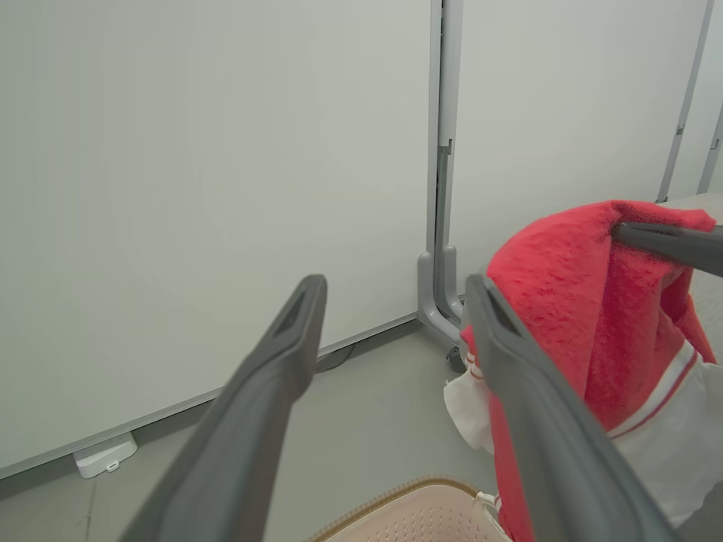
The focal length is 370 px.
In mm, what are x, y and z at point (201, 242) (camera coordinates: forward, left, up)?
(653, 266, 49)

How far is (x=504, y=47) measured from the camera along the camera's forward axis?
0.759m

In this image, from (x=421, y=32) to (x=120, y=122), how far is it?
533 mm

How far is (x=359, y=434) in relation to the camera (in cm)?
73.5

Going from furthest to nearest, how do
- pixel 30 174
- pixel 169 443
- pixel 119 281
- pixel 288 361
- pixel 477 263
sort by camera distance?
pixel 477 263, pixel 169 443, pixel 119 281, pixel 30 174, pixel 288 361

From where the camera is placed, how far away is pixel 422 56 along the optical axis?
2.291 feet

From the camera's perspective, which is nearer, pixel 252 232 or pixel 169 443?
pixel 252 232

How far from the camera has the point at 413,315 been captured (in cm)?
95.8

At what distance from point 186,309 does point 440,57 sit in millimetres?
682

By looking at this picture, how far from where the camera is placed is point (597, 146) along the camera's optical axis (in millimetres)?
1011

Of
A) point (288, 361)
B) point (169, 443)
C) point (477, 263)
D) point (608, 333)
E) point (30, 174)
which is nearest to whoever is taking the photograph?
point (288, 361)

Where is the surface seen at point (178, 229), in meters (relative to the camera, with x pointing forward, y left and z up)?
(0.630, 0.294, 0.067)

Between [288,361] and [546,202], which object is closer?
[288,361]

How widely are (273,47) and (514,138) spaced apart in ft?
1.953

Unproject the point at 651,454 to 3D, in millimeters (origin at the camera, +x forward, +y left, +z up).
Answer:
(183, -160, -102)

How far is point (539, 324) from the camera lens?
164 mm

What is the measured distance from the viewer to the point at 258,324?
759mm

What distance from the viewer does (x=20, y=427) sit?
634mm

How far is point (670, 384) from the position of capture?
17.1 centimetres

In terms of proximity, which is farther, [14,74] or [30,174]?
[30,174]

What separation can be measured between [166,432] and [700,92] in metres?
1.831

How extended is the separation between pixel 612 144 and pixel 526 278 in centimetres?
118.4

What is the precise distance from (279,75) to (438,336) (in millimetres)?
715
